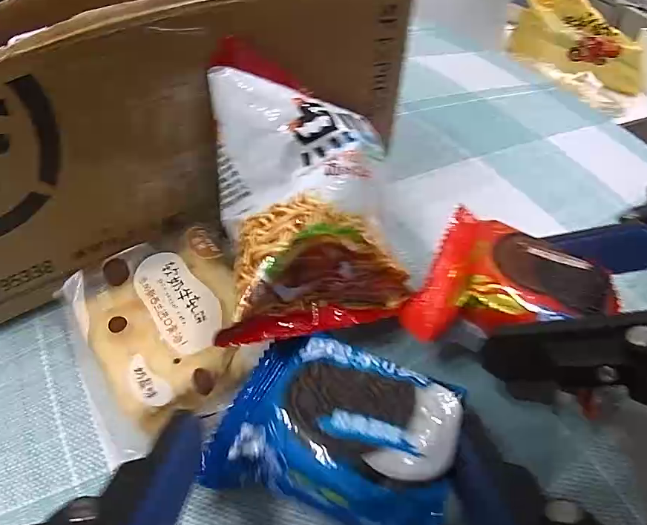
please estimate depth for the point at (568, 339)

12.0 cm

how far is it the point at (252, 262) to the point at (110, 79)

9.2 cm

How far is the point at (34, 54) located from the point at (592, 176)?

37.8 cm

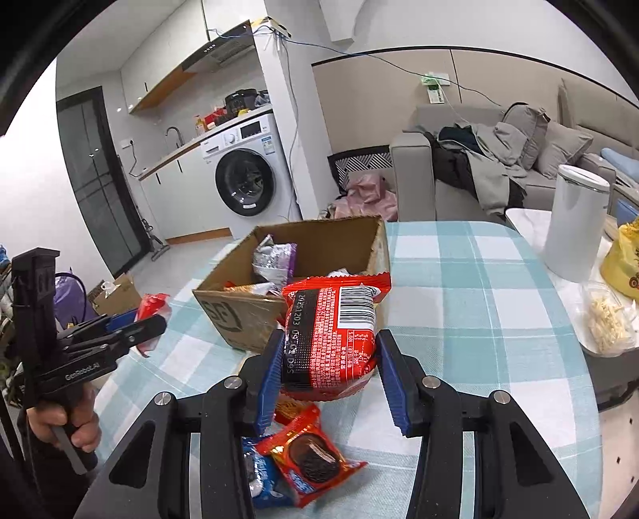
please estimate depth for the point at (428, 176)

119.4 cm

how far is it the point at (193, 221) to the point at (345, 230)

260.2 cm

How far is the point at (128, 239) located from the point at (211, 123)?

173.0 cm

